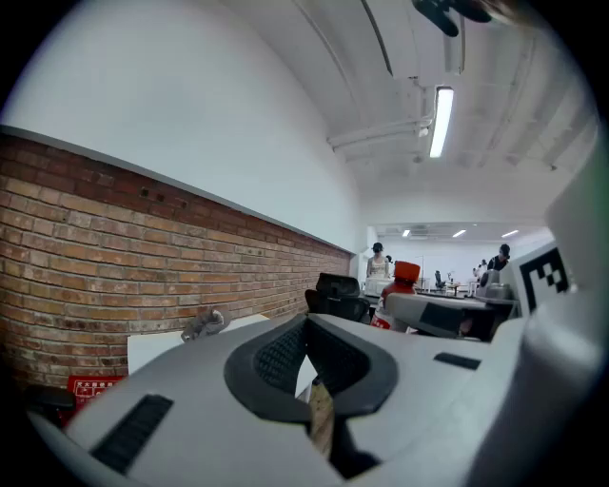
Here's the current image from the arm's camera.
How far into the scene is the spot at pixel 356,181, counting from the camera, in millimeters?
Roughly 3095 millimeters.
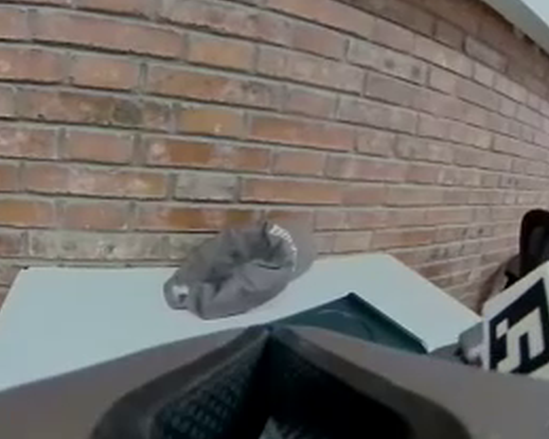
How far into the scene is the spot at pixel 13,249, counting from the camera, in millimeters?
Roughly 458 millimeters.
